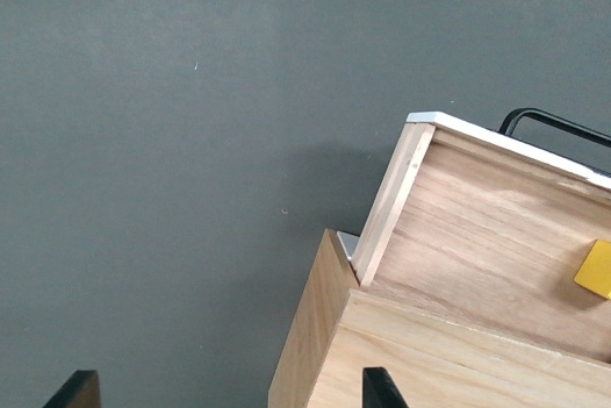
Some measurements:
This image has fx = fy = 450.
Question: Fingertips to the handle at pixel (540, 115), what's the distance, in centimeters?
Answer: 37.9 cm.

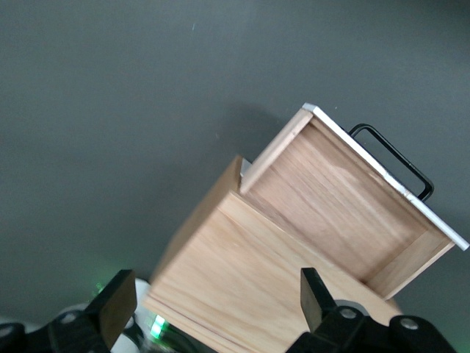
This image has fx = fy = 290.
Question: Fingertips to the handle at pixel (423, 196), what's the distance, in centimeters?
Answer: 41.6 cm.

